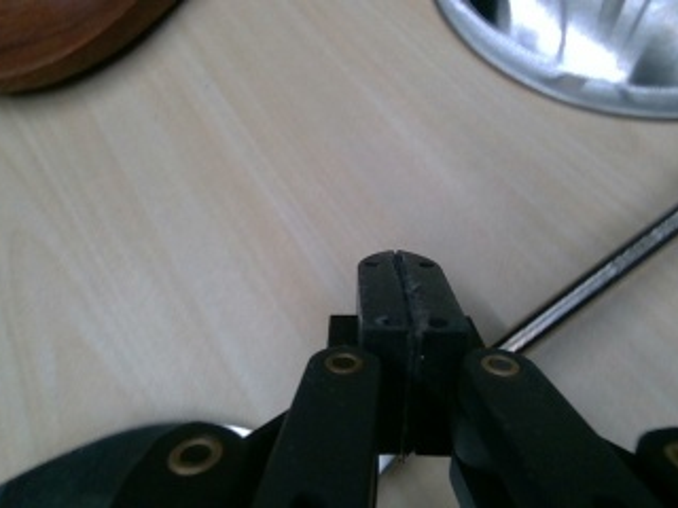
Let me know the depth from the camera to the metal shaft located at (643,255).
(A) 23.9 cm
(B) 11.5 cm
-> B
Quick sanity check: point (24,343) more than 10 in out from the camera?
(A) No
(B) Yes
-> A
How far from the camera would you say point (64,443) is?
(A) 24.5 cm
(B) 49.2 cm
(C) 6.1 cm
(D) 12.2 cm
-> D
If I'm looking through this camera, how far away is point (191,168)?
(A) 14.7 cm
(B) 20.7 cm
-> A
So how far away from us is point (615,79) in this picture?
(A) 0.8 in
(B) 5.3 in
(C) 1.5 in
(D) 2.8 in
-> B
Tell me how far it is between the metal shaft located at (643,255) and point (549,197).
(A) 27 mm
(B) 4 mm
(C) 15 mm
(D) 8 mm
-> A
